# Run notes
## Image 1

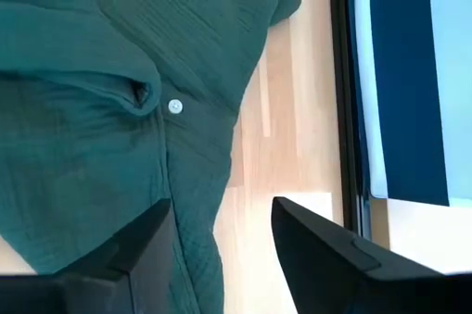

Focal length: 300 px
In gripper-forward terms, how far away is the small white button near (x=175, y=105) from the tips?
163 mm.
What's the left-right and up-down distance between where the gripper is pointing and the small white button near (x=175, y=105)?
26 mm left, 14 mm up.
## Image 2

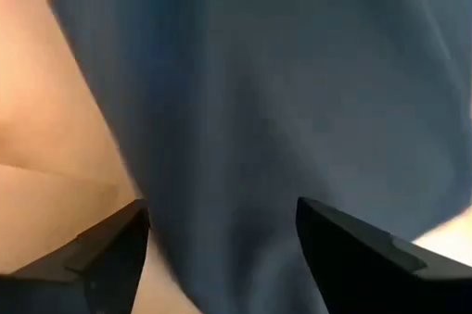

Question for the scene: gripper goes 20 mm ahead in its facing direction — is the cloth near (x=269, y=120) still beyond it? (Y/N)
Y.
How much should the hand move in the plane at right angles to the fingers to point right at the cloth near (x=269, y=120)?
24 mm right, 27 mm up.
